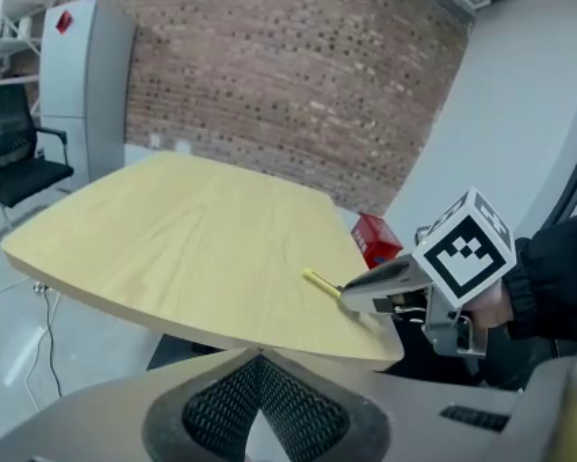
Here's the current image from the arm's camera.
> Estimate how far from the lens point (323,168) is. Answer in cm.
Somewhere near 174.3 centimetres.
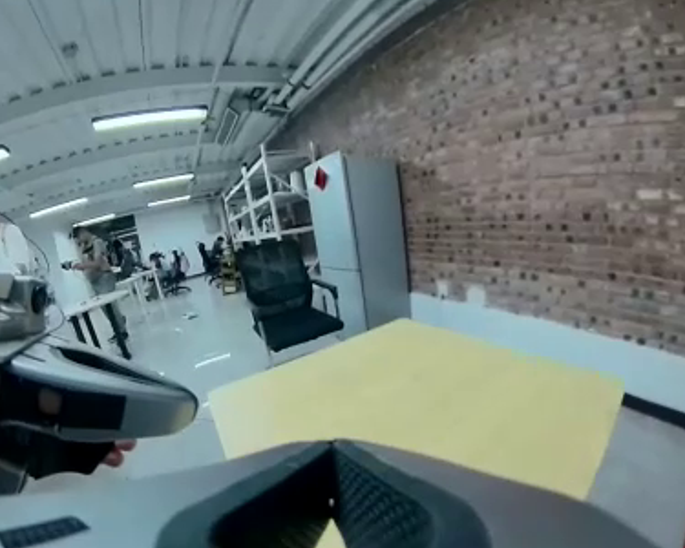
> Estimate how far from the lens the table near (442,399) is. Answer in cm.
Somewhere near 41.5 centimetres.
